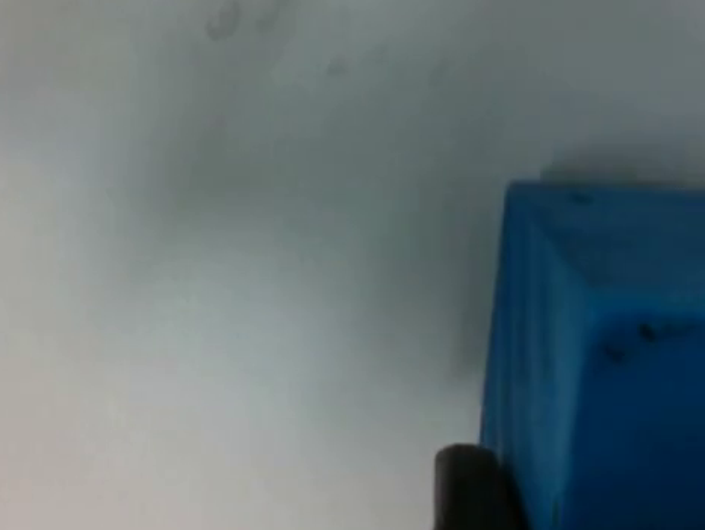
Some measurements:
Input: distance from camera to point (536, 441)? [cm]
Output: 9.8 cm
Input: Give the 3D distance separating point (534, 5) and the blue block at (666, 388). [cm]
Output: 6.0 cm
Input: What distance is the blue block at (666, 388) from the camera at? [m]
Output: 0.083 m
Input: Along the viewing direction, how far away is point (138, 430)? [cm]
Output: 14.4 cm
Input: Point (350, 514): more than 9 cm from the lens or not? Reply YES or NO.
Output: YES
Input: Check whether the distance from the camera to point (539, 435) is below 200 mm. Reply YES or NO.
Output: YES
